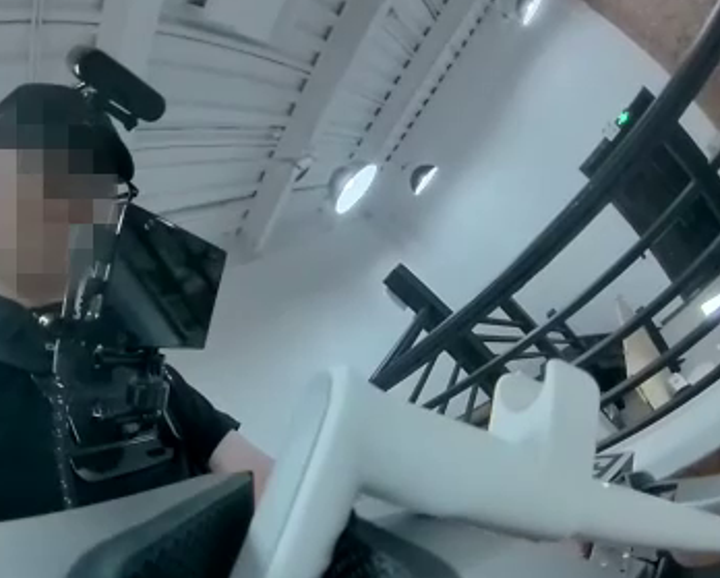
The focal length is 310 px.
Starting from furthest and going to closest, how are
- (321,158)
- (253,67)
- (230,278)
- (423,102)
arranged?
(423,102), (321,158), (230,278), (253,67)

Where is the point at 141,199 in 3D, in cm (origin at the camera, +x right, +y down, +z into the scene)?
(-160.4, -73.4, 197.3)

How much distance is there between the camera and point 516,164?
4685mm

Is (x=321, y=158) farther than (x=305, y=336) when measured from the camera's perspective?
Yes

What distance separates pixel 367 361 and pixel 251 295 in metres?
1.440

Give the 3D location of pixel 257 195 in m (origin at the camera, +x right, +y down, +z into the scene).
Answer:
(-1.029, -0.999, 3.119)

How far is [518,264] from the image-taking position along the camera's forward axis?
97.9 cm

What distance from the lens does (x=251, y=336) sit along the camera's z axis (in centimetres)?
272.3

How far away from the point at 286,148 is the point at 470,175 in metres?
3.241

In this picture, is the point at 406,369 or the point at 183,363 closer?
the point at 406,369

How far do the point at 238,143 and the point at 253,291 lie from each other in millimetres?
1438

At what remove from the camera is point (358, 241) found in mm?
5023

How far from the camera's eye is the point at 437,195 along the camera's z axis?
5198 mm

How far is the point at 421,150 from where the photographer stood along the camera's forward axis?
5136mm

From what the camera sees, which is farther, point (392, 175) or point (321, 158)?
point (392, 175)

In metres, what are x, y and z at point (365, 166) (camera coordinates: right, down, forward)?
(0.064, -0.939, 2.419)

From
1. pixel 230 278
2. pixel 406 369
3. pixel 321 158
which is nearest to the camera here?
pixel 406 369

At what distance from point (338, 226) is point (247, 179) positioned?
221.1 centimetres

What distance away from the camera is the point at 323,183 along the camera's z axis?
4319 mm

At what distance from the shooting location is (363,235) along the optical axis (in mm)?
5220

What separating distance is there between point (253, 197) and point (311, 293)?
124.9 cm

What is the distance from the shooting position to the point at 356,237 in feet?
16.610

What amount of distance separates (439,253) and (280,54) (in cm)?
395.7
